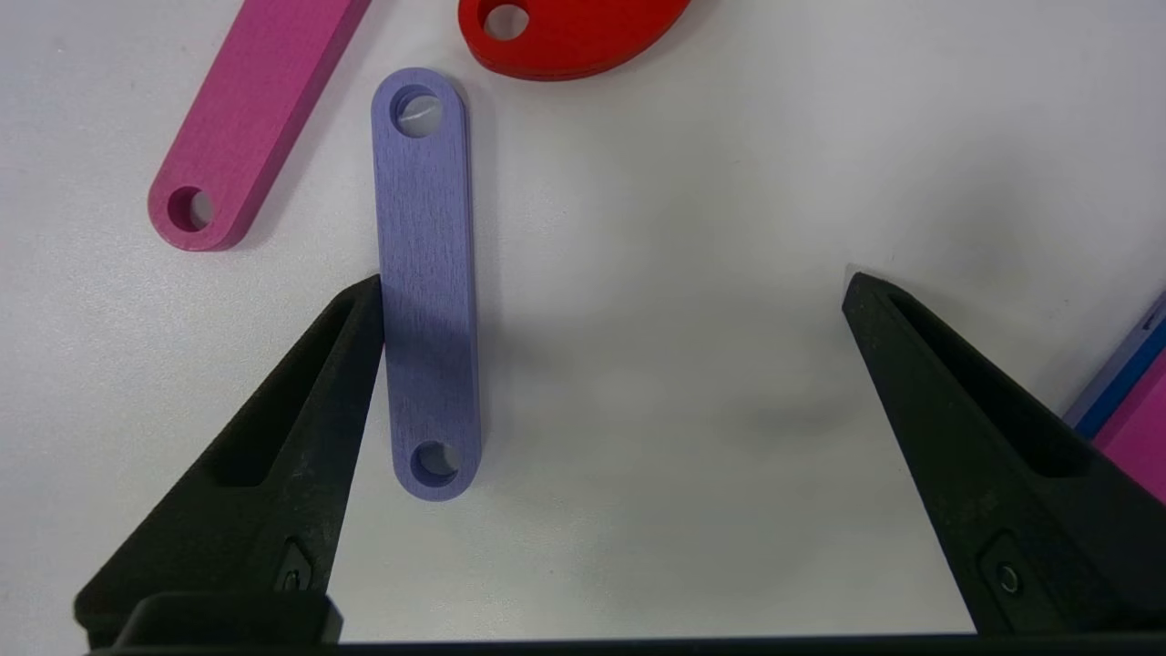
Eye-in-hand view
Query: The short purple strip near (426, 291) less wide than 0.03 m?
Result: yes
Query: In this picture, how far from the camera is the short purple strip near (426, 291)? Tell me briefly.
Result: 0.12 m.
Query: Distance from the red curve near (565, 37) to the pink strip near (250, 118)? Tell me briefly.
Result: Best guess: 0.06 m.
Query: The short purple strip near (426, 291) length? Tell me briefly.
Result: 0.09 m.
